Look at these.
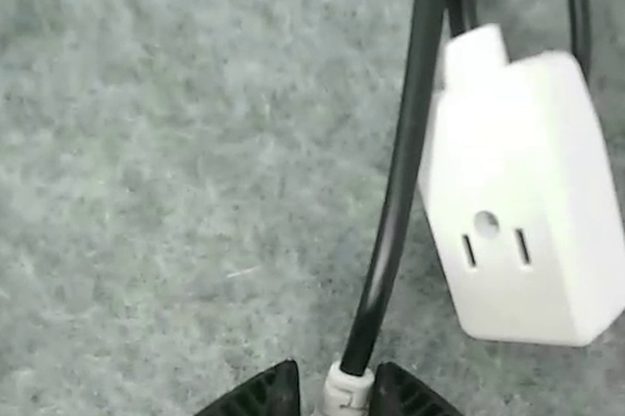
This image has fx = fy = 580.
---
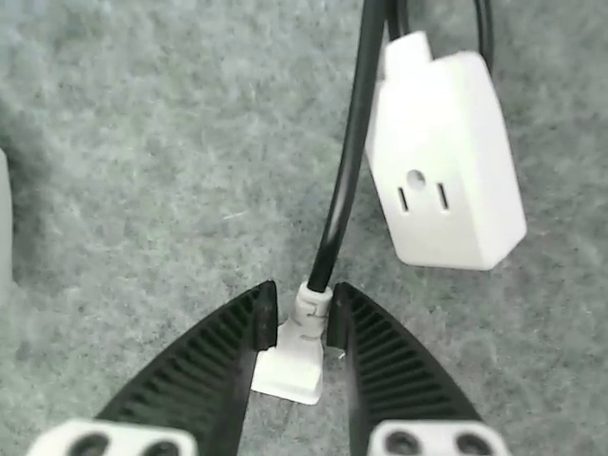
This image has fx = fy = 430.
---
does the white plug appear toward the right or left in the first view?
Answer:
Right.
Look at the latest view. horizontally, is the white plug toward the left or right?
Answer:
Right.
